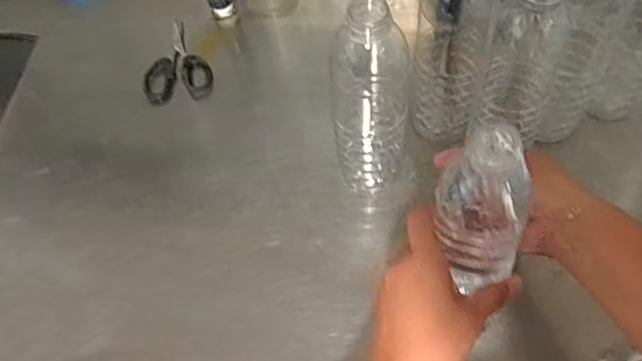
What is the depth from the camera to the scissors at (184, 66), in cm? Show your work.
Edge pixels: (182, 22), (151, 104)
Physical size across the view ≈ 9.5 cm
Size in the image = sqrt((182 - 151)^2 + (104 - 22)^2) = 88 px
Focal length ≈ 630 px
Distance from the camera = focal length * physical size / size in the image = 630 * 9.5 / 88 = 68.0 cm
